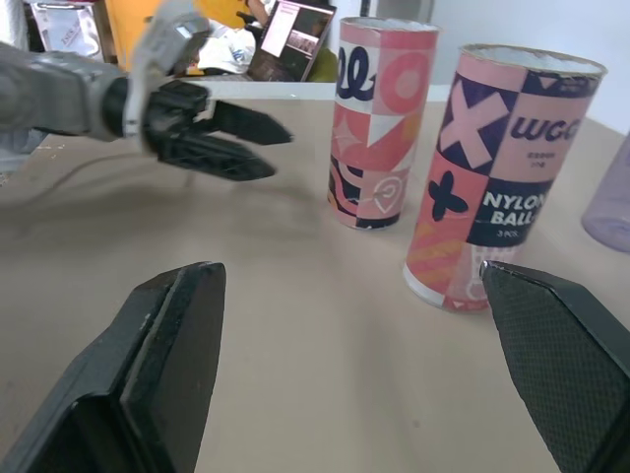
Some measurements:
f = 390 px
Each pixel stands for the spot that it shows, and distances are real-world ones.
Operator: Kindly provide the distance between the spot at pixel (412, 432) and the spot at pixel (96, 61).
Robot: It's about 34.0 centimetres.
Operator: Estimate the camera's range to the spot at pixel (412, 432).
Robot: Maybe 17.8 centimetres.
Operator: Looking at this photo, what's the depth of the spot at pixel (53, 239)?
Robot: Looks like 27.3 centimetres.
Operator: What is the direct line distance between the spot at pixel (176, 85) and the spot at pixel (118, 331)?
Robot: ~28.7 centimetres
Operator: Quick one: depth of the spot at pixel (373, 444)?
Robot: It's roughly 17.2 centimetres from the lens.
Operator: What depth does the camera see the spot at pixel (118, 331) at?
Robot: Depth: 6.3 centimetres.
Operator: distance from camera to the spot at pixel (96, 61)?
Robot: Roughly 30.0 centimetres from the viewpoint.
